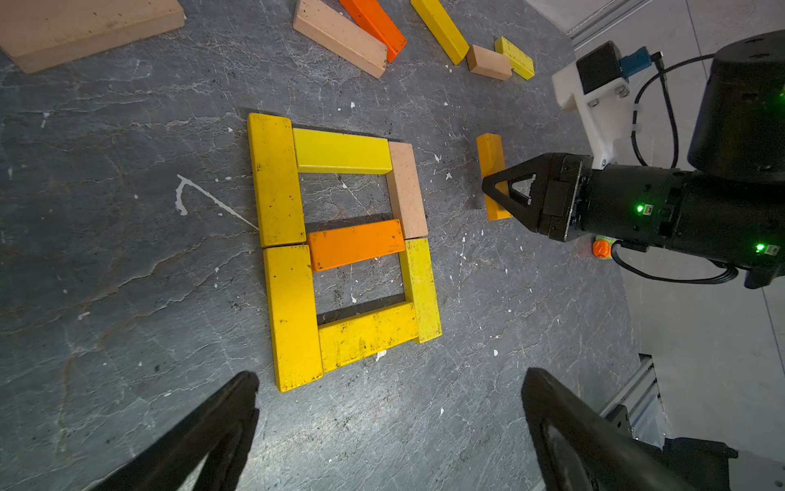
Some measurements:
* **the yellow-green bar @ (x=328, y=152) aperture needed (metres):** 0.032
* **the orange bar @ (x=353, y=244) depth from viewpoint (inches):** 8.8
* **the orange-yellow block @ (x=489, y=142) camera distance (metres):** 0.300
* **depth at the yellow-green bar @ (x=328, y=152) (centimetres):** 22.3
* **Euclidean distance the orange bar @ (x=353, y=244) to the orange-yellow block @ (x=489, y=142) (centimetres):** 18.8
